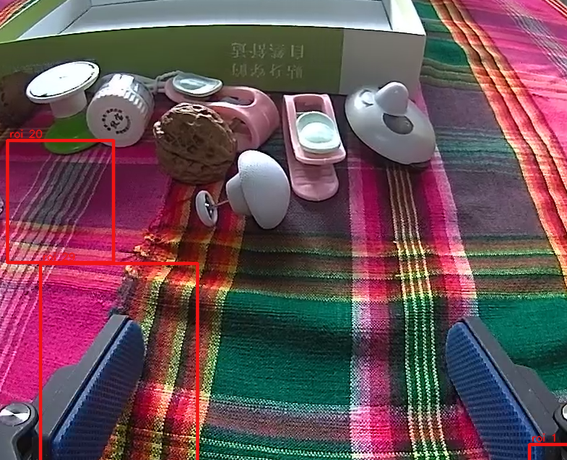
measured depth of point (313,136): 15 cm
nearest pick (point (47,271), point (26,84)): point (47,271)
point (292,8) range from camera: 28 cm
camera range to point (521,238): 14 cm
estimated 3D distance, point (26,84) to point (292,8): 19 cm
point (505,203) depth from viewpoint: 16 cm
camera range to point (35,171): 17 cm
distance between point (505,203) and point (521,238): 2 cm
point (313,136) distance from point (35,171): 12 cm
